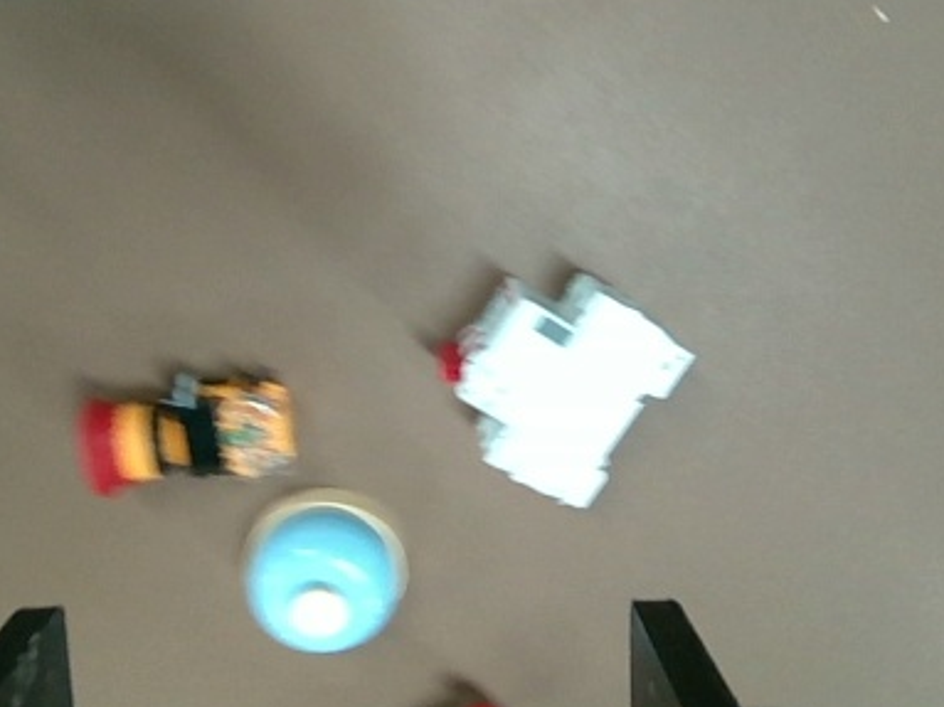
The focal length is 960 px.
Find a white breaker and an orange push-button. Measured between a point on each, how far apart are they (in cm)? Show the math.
White breaker: at (568, 392), depth ~ 35.1 cm
Orange push-button: at (188, 432), depth ~ 35.9 cm
Difference across the image ~ 14.2 cm
Depth difference = 35.9 - 35.1 = 0.8 cm
Distance = sqrt(difference across the image**2 + depth difference**2) = sqrt(14.2**2 + 0.8**2) = 14.2 cm
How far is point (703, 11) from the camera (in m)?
0.354
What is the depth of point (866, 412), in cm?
39.1
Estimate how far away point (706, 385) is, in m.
0.387
